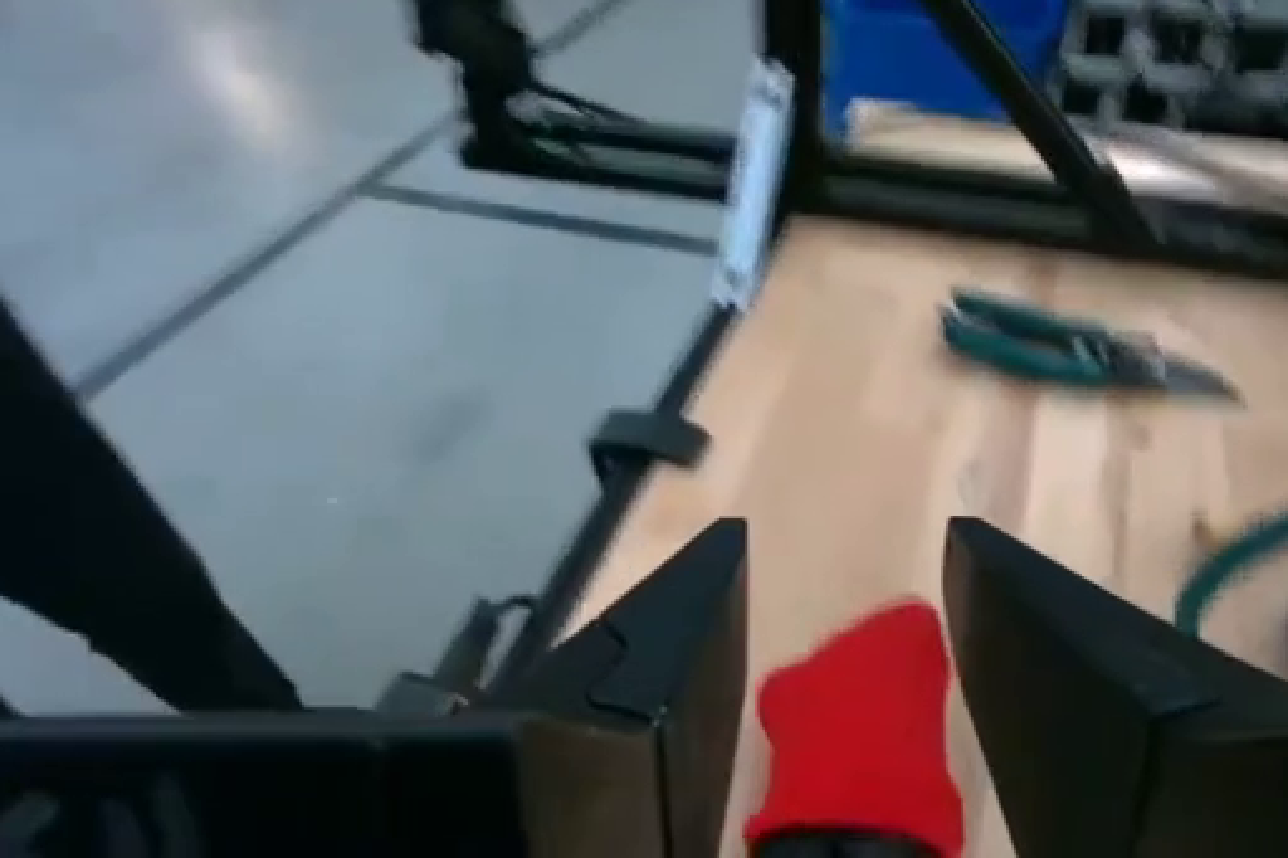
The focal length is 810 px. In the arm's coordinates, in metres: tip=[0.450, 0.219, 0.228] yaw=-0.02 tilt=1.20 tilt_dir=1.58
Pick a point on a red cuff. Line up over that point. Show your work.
Red cuff: at (854, 723)
Going straight down, the gripper lands: below the picture
Error right in the picture ≈ 0.005 m
Error up in the picture ≈ 0.060 m
Picture right, in the arm's axes = (cos(yaw), sin(yaw)) = (cos(-0.02), sin(-0.02)) = (1.000, -0.020)
Picture up, in the arm's axes = (-sin(yaw), cos(yaw)) = (0.020, 1.000)
Move = error right * picture right + error up * picture up = 0.005 * (1.000, -0.020) + 0.060 * (0.020, 1.000) = (0.006, 0.060) m
New position = tip + move = (0.450, 0.219) + (0.006, 0.060) = (0.456, 0.279) m
Length of the move = sqrt(0.006^2 + 0.060^2) = 0.060 m
Lined up before moving (within 0.02 m)? 0.060 >= 0.02, so no
